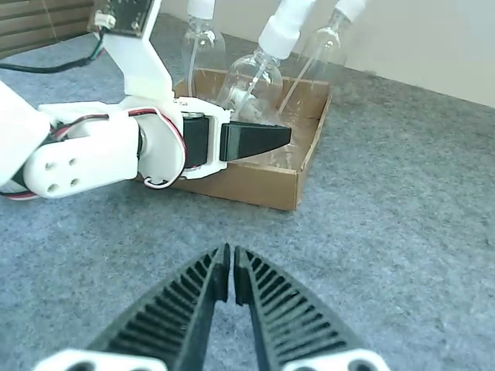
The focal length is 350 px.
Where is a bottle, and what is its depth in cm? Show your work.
Pixel: (203, 44)
Endpoints: (182, 50), (225, 50)
Apparent size = 225 - 182 = 43 px
Actual size ≈ 4.2 cm
Distance = focal length × actual size / apparent size = 350 × 4.2 / 43 = 34.2 cm
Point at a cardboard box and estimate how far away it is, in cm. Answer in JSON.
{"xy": [248, 182], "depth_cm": 26.0}
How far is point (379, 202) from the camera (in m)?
0.278
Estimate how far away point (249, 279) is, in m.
0.114
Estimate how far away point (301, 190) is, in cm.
27.3
